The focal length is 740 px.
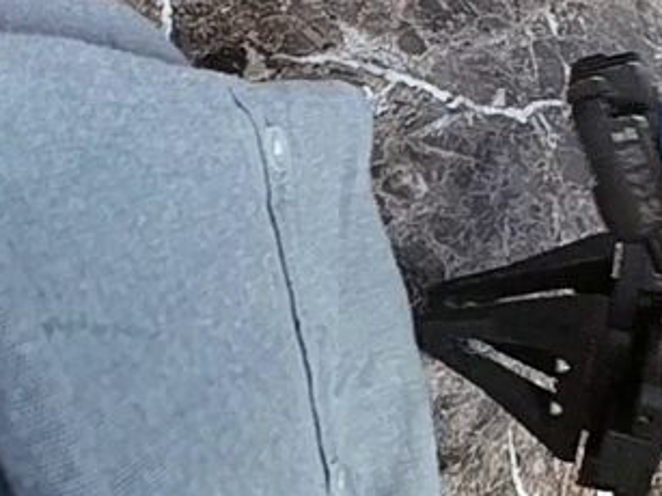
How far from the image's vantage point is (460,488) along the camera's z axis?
12.93 inches

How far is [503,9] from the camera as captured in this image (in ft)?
1.223

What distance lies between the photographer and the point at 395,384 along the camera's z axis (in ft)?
0.874

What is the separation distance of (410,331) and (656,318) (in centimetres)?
9.3

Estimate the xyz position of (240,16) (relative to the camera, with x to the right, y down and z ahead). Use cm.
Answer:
(-3.3, -9.2, 28.3)

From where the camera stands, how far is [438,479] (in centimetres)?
29.1

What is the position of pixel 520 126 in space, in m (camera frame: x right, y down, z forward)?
(0.098, -0.063, 0.370)

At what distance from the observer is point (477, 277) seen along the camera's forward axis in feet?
0.928

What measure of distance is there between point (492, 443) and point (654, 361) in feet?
0.433

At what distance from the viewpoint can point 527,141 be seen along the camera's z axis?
372 millimetres

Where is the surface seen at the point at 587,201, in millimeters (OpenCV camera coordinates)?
(143, -28, 398)

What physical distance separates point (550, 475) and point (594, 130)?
0.223m

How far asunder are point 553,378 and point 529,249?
0.091 m

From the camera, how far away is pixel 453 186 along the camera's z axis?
33.8 cm

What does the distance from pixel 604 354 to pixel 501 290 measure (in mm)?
50

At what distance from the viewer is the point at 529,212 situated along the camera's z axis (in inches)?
14.46

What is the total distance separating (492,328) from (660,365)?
6.7 cm

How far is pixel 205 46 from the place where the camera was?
0.899 feet
